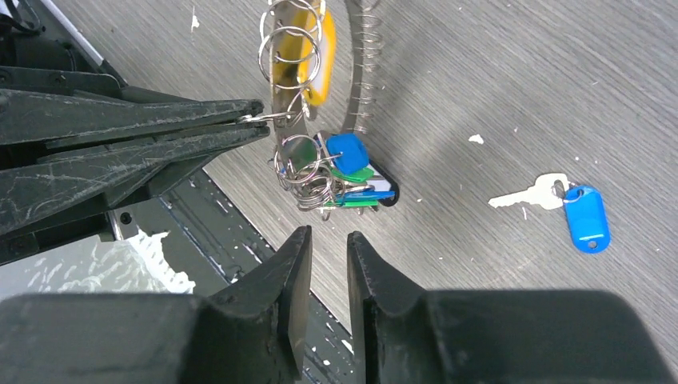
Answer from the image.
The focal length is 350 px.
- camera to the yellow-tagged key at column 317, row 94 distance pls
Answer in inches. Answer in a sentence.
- From the lens, the yellow-tagged key at column 317, row 94 is about 6 in away.
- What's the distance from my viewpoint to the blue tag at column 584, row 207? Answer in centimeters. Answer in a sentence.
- The blue tag at column 584, row 207 has a depth from the camera of 24 cm.
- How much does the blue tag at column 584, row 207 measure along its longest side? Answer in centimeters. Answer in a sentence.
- Tip to tip, the blue tag at column 584, row 207 measures about 5 cm.
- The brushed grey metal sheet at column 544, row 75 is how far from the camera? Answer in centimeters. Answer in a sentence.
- The range from the camera to the brushed grey metal sheet at column 544, row 75 is 24 cm.
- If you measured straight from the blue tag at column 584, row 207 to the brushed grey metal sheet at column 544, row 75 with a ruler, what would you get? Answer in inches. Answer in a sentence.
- The blue tag at column 584, row 207 and the brushed grey metal sheet at column 544, row 75 are 4 in apart.
